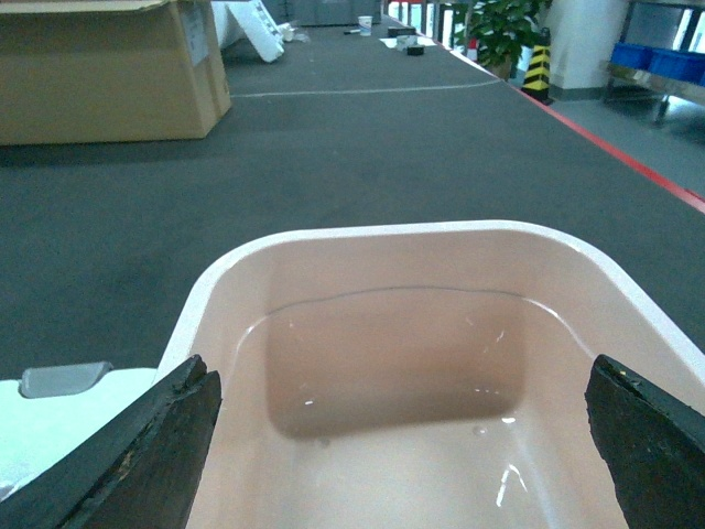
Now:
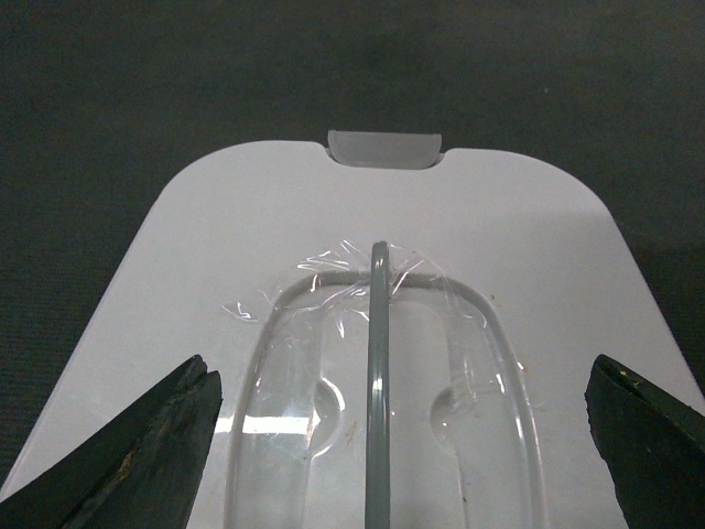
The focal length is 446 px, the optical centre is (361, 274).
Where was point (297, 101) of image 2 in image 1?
[61, 322]
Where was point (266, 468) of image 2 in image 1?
out of view
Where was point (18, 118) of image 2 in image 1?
out of view
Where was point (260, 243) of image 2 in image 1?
out of view
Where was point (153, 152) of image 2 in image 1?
out of view
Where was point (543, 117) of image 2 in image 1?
hidden
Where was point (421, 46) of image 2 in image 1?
[181, 256]
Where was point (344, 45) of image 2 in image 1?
[122, 263]
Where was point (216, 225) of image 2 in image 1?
out of view
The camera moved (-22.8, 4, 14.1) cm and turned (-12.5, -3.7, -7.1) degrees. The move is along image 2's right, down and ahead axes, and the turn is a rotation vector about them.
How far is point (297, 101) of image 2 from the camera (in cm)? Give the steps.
Same point in image 1: (61, 322)
Lens distortion: small
With the camera's turn undone = (61, 322) rotated by (12.5, 3.7, 7.1) degrees = (101, 190)
Disparity in x = 101 - 297 = -196 px
Pixels from centre = 101 - 361 = -260 px
Depth = (focal length × move right - pixels from centre × move ahead) / disparity = (446 × (-22.8) - (-260) × 14.1) / (-196) = (-10168.8 - (-3666)) / (-196) = -6502.8 / (-196) = 33.2 cm
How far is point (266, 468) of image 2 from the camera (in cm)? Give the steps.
Same point in image 1: out of view, so can't triangulate
Estimated depth ≈ 13.6 cm
